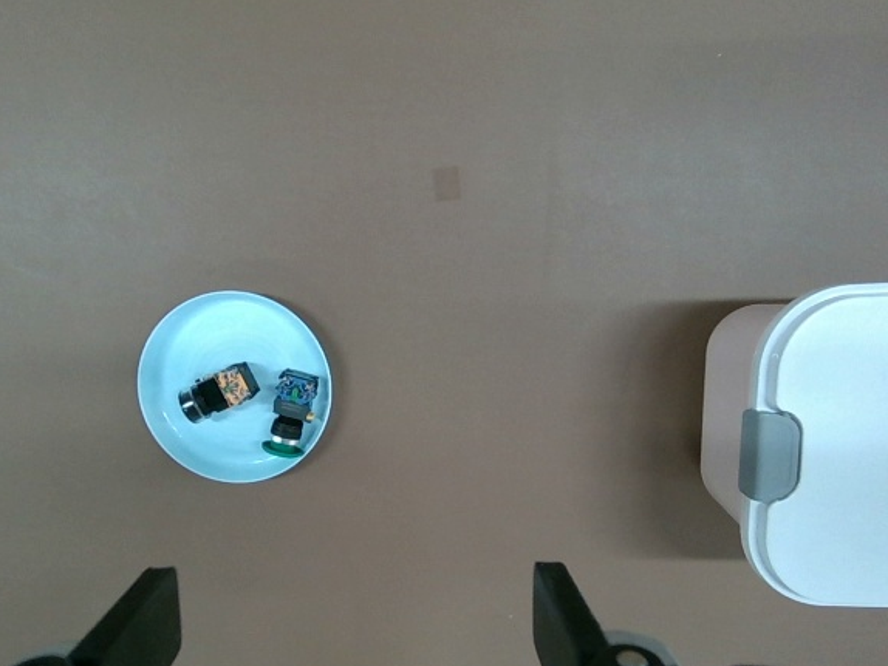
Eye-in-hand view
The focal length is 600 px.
If the goal is to get the orange switch at (x=218, y=393) farther from the photo's vertical midline, should I tap its right or left side?
Right
Would the blue-and-green switch at (x=293, y=411) survive a crop that discards everything to the left of the gripper?
No
